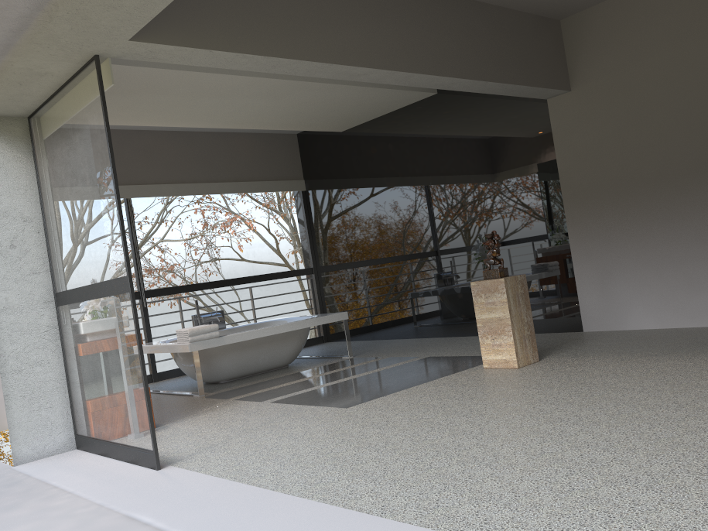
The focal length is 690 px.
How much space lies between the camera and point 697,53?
18.8 ft

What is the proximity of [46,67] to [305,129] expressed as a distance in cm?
492

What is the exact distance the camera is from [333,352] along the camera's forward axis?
27.2 feet

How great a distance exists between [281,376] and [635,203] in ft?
12.2

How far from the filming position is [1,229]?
4528mm

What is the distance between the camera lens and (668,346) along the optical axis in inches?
206

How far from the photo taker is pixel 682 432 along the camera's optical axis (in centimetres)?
302

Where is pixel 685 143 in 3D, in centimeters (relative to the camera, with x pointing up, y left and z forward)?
(103, -281, 587)

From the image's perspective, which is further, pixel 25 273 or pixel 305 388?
pixel 305 388

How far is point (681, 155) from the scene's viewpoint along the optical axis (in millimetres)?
5899

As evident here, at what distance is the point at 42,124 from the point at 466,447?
3893 mm

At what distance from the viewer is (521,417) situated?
3.71m

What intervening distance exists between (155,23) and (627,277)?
15.4 feet

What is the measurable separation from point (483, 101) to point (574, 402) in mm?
4281

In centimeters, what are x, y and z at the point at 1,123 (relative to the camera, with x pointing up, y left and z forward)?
(96, 238, 460)

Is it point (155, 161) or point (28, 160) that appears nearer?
point (28, 160)

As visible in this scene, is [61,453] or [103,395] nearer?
[103,395]

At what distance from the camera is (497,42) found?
5877 millimetres

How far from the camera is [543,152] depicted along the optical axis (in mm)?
6878

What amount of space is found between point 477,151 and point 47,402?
495cm

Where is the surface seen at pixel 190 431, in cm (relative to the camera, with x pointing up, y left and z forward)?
(-114, 112, 471)

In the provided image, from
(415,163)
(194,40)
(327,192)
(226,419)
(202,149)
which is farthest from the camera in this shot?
(327,192)

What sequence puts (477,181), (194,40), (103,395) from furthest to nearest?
(477,181) > (194,40) > (103,395)
